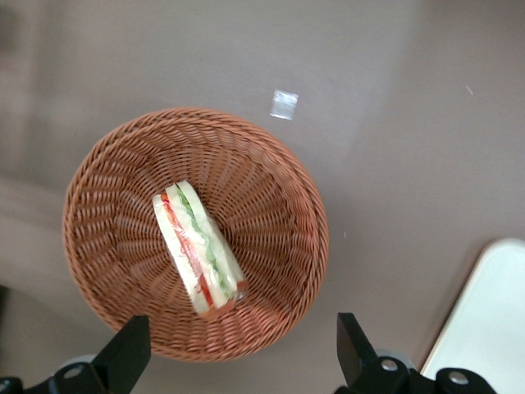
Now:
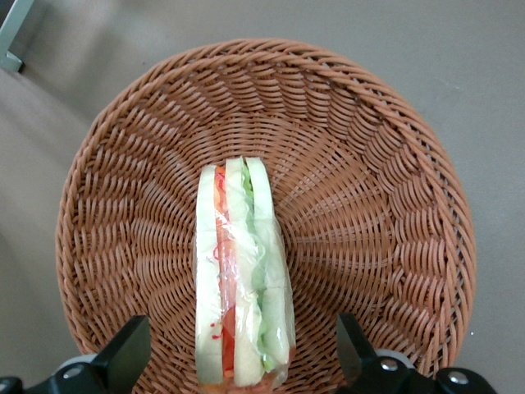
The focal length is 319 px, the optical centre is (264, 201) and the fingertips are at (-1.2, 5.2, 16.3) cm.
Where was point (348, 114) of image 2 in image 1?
[230, 138]
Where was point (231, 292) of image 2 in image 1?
[198, 267]
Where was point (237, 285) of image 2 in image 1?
[200, 263]
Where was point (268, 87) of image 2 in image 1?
[174, 134]
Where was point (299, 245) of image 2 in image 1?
[230, 223]
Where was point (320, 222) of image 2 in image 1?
[237, 205]
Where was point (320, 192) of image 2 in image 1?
[231, 187]
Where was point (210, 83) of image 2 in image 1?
[135, 144]
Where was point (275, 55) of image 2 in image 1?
[172, 120]
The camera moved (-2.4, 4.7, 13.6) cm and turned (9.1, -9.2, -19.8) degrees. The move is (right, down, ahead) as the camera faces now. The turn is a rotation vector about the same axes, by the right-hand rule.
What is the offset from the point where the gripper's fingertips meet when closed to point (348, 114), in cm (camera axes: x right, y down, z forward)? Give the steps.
Same point in image 1: (230, 138)
Lens distortion: small
Corrected for the turn = (230, 138) rotated by (-9.1, 9.2, 19.8) degrees = (295, 190)
Disparity in y = 190 - 114 = 76 px
Pixels from centre = 190 - 201 = -11 px
Depth = (focal length × move down - pixels from centre × move ahead) / disparity = (319 × 4.7 - (-11) × 13.6) / 76 = (1499.3 - (-149.6)) / 76 = 1648.9 / 76 = 21.7 cm
Right of the camera = (x - centre x) × depth / focal length = (348 - 264) × 21.7 / 319 = 5.7 cm
Down from the camera = (y - centre y) × depth / focal length = (114 - 201) × 21.7 / 319 = -5.9 cm
From the fingertips = (right, down, depth) - fingertips = (5.7, -5.9, 21.7) - (-1.2, 5.2, 16.3) = (6.9, -11.1, 5.4) cm
Between the fingers? no
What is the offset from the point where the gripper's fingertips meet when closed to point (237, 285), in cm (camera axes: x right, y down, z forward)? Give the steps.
Same point in image 1: (200, 263)
Lens distortion: small
Corrected for the turn = (200, 263) rotated by (-9.1, 9.2, 19.8) degrees = (224, 297)
Disparity in x = 224 - 237 = -13 px
Pixels from centre = 224 - 264 = -40 px
Depth = (focal length × move right - pixels from centre × move ahead) / disparity = (319 × (-2.4) - (-40) × 13.6) / (-13) = (-765.6 - (-544)) / (-13) = -221.6 / (-13) = 17.0 cm
Right of the camera = (x - centre x) × depth / focal length = (237 - 264) × 17.0 / 319 = -1.4 cm
Down from the camera = (y - centre y) × depth / focal length = (285 - 201) × 17.0 / 319 = 4.5 cm
From the fingertips = (right, down, depth) - fingertips = (-1.4, 4.5, 17.0) - (-1.2, 5.2, 16.3) = (-0.2, -0.7, 0.7) cm
Between the fingers? maybe
